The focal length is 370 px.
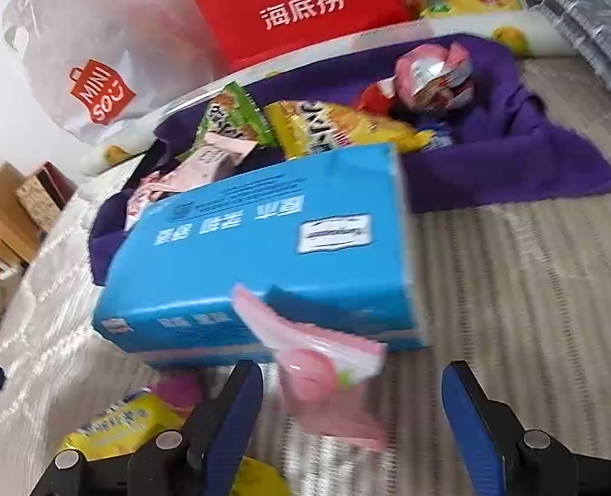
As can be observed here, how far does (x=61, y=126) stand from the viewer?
1.553ft

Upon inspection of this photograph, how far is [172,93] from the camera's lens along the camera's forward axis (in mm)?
428

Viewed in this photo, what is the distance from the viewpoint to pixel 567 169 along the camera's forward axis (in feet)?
0.55

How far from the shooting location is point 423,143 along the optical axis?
6.96 inches

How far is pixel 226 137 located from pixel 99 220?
0.424 ft

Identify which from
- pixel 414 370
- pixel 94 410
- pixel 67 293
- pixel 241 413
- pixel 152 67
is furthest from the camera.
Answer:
pixel 152 67

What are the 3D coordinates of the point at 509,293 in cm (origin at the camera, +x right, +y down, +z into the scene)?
(9.4, 2.0, 15.1)

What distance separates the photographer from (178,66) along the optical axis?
1.369ft

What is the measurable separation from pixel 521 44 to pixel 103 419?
16.96 inches

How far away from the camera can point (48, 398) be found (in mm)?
225

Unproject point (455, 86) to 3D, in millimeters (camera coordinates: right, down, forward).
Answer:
(97, -110, 217)

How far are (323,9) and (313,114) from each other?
0.807 ft

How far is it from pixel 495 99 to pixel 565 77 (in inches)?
5.45

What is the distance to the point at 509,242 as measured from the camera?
0.17 m

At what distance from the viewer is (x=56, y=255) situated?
387 millimetres

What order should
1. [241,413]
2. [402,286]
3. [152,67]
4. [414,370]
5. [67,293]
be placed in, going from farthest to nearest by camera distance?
[152,67], [67,293], [414,370], [402,286], [241,413]

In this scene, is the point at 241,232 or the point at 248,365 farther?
the point at 241,232

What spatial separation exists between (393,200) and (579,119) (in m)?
0.21

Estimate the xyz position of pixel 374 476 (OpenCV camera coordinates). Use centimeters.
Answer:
(2.5, 8.8, 12.2)

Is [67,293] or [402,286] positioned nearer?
[402,286]

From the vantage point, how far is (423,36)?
1.011ft

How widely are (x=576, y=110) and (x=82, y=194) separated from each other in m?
0.60

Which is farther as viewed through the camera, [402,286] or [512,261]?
[512,261]
